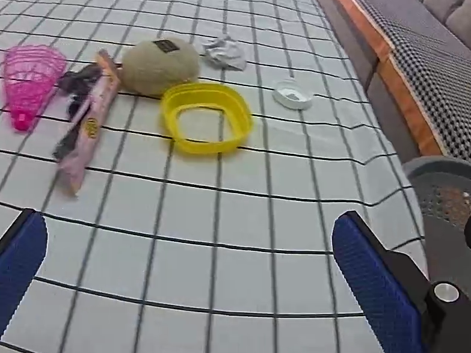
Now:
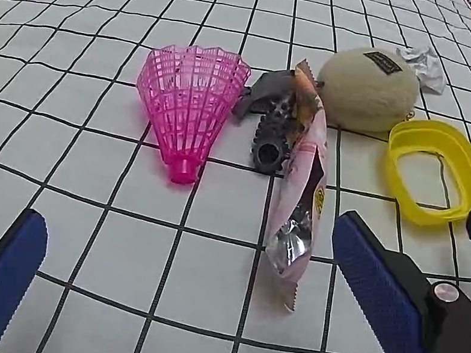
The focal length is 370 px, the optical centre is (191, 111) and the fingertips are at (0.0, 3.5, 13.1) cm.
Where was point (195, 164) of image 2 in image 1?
[30, 119]
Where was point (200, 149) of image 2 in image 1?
[32, 110]
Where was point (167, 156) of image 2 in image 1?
[13, 115]
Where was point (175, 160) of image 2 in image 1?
[16, 117]
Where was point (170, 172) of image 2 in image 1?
[14, 124]
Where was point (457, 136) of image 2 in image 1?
[233, 93]
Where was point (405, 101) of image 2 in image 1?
[178, 71]
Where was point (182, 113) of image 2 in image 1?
[20, 87]
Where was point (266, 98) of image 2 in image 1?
[81, 77]
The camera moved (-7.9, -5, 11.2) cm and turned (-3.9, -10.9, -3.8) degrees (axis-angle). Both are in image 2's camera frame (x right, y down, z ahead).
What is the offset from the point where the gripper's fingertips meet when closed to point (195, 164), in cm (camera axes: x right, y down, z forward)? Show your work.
Match in image 1: (30, 119)
Lens distortion: too large to triangulate
Estimated depth ≈ 19.2 cm
Right of the camera = (x - centre x) × depth / focal length = (195 - 191) × 19.2 / 370 = 0.2 cm
Down from the camera = (y - centre y) × depth / focal length = (164 - 111) × 19.2 / 370 = 2.8 cm
Offset = (right, down, depth) - fingertips = (0.2, 2.8, 19.2) - (0.0, 3.5, 13.1) = (0.2, -0.7, 6.1) cm
If I closed now, would that point be between the fingertips? no
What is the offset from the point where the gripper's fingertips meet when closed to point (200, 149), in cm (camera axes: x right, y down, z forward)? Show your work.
Match in image 1: (32, 110)
Lens distortion: too large to triangulate
Estimated depth ≈ 19.3 cm
Right of the camera = (x - centre x) × depth / focal length = (200 - 191) × 19.3 / 370 = 0.5 cm
Down from the camera = (y - centre y) × depth / focal length = (149 - 111) × 19.3 / 370 = 2.0 cm
Offset = (right, down, depth) - fingertips = (0.5, 2.0, 19.3) - (0.0, 3.5, 13.1) = (0.5, -1.5, 6.2) cm
If I closed now, would that point be between the fingertips? no
